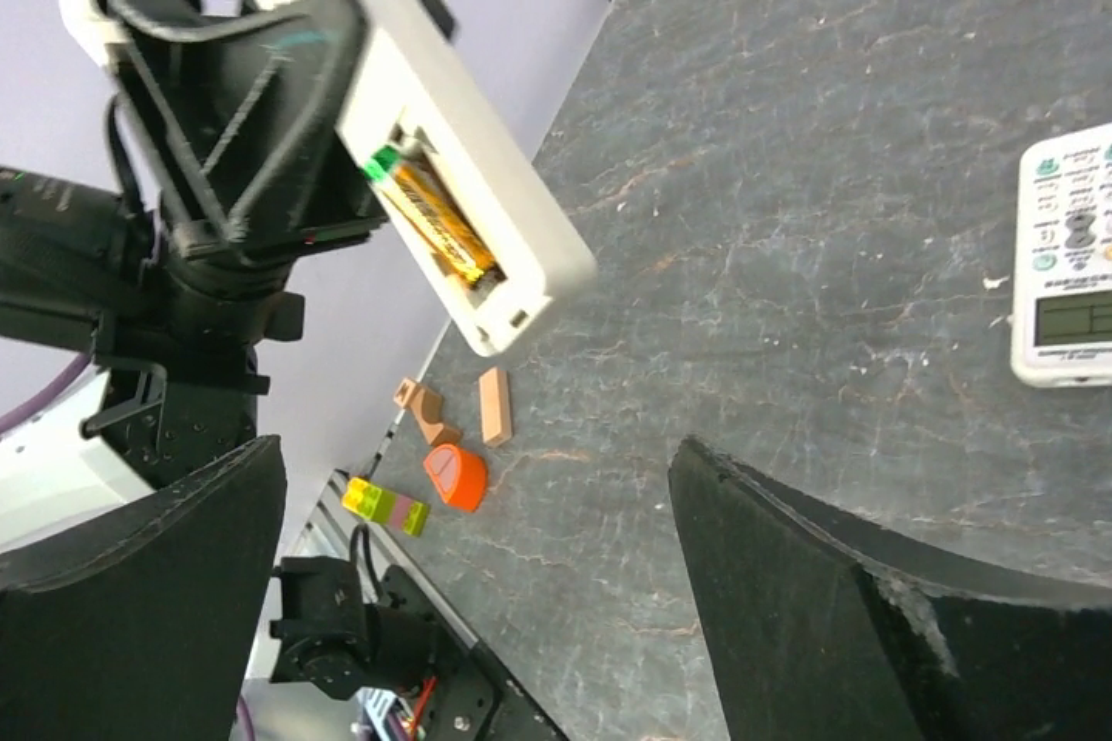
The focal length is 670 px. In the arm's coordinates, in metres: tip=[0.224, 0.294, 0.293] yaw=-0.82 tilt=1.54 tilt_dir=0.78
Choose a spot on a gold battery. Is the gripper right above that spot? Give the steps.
Gold battery: pixel (403, 176)
Where the gripper would land: (937, 656)
Offset right in the picture ≈ 0.007 m, after correcting for the viewing angle (in raw pixels, the point is left of the landing spot)
Offset up in the picture ≈ 0.062 m
Picture right, in the arm's axes = (cos(yaw), sin(yaw)) = (cos(-0.82), sin(-0.82)) = (0.682, -0.731)
Picture up, in the arm's axes = (-sin(yaw), cos(yaw)) = (0.731, 0.682)
Move = offset right × picture right + offset up × picture up = 0.007 × (0.682, -0.731) + 0.062 × (0.731, 0.682) = (0.050, 0.037) m
Goal = tip + move = (0.224, 0.294) + (0.050, 0.037) = (0.274, 0.331) m
Length of the move = √(0.050² + 0.037²) = 0.062 m
Lined up (within 0.02 m)? 0.062 ≥ 0.02, so no
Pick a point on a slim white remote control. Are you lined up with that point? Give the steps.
Slim white remote control: pixel (1077, 312)
Where the gripper would land: (937, 656)
Offset right in the picture ≈ 0.112 m
Offset up in the picture ≈ 0.123 m
Picture right, in the arm's axes = (cos(yaw), sin(yaw)) = (cos(-0.82), sin(-0.82)) = (0.682, -0.731)
Picture up, in the arm's axes = (-sin(yaw), cos(yaw)) = (0.731, 0.682)
Move = offset right × picture right + offset up × picture up = 0.112 × (0.682, -0.731) + 0.123 × (0.731, 0.682) = (0.166, 0.002) m
Goal = tip + move = (0.224, 0.294) + (0.166, 0.002) = (0.390, 0.296) m
Length of the move = √(0.166² + 0.002²) = 0.166 m
Lined up (within 0.02 m)? 0.166 ≥ 0.02, so no
